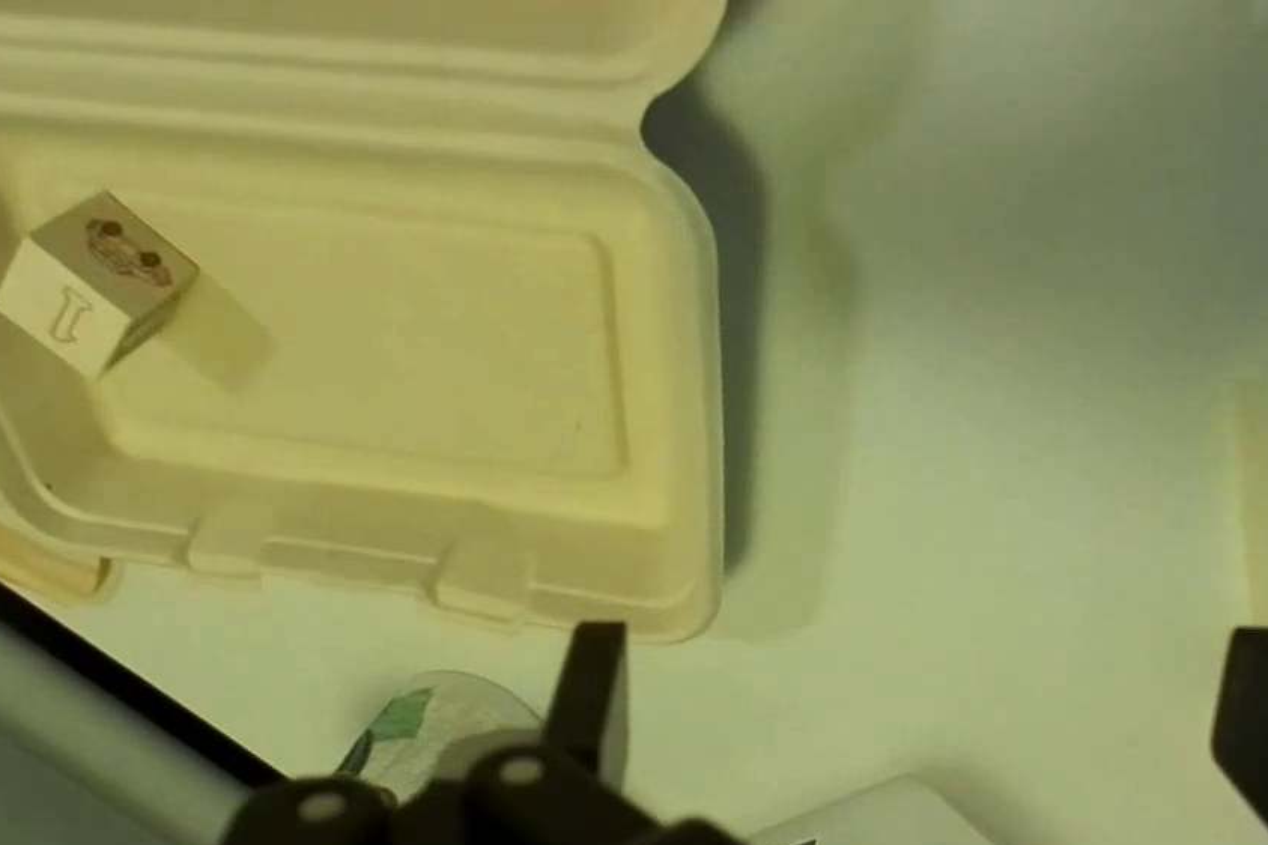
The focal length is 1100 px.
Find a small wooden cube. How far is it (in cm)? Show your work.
Position in the image: (100, 275)
Edges: (43, 343), (143, 221)
Size in the image = √((143 - 43)² + (343 - 221)²) = 158 px
Actual size ≈ 4.1 cm
Depth = focal length × actual size / size in the image = 1100 × 4.1 / 158 = 28.5 cm
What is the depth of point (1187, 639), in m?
0.307
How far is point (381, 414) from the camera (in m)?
0.322
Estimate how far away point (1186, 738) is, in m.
0.328
